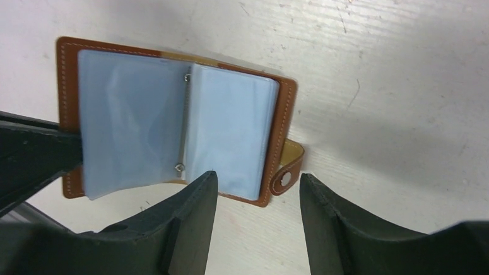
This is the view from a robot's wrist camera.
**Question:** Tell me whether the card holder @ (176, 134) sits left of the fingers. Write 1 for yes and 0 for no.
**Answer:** 1

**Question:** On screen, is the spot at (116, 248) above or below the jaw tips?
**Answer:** Below.

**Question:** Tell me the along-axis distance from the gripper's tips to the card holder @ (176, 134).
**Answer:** Around 59mm.

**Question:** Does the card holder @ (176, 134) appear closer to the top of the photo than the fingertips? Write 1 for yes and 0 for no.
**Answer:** 1.

